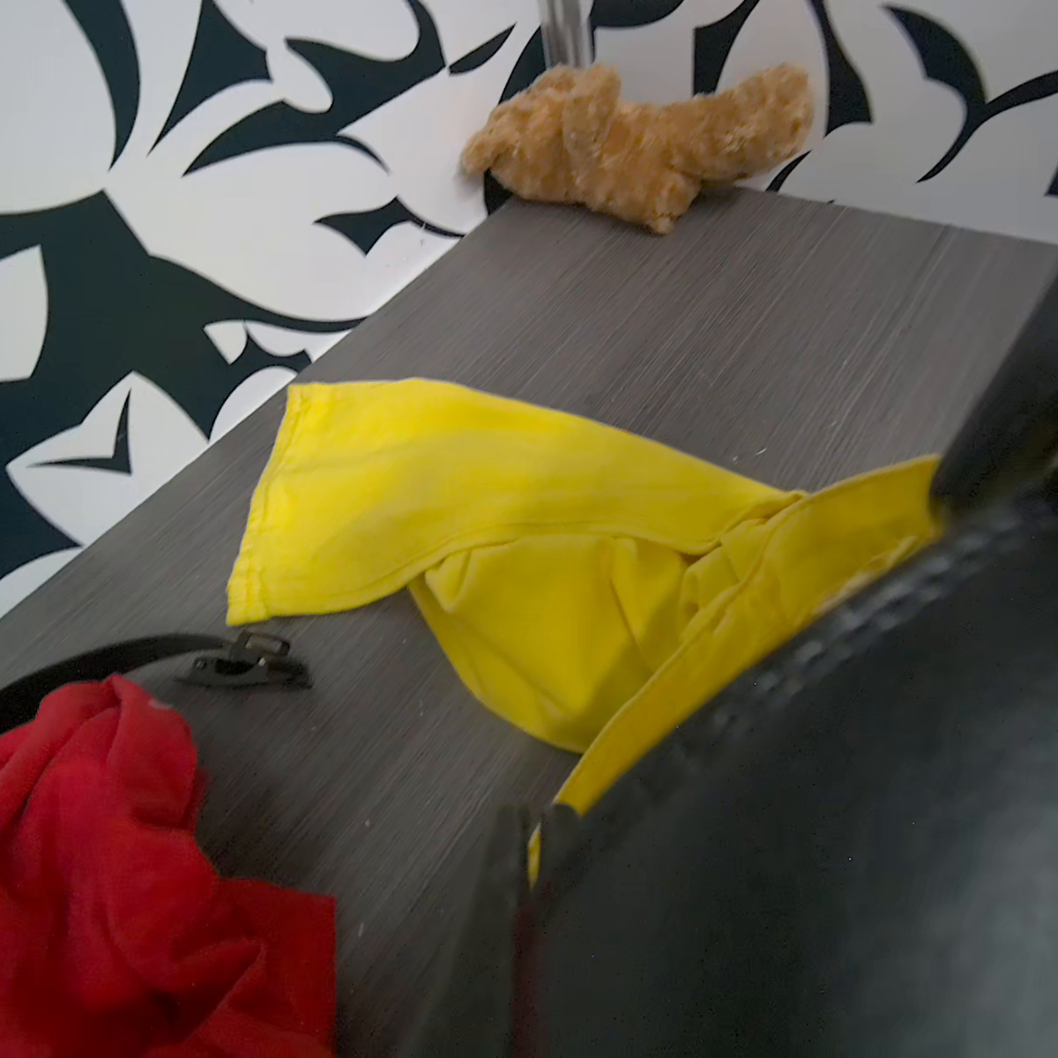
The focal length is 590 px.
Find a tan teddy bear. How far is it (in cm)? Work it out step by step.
Position in the image: (569, 145)
Opposite edges: (465, 149), (800, 149)
Apparent span = 800 - 465 = 335 px
True span ≈ 31.5 cm
Depth = focal length · true span / apparent span = 590 · 31.5 / 335 = 55.5 cm
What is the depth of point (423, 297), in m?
0.586
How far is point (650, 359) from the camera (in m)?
0.466
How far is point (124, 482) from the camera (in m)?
0.486
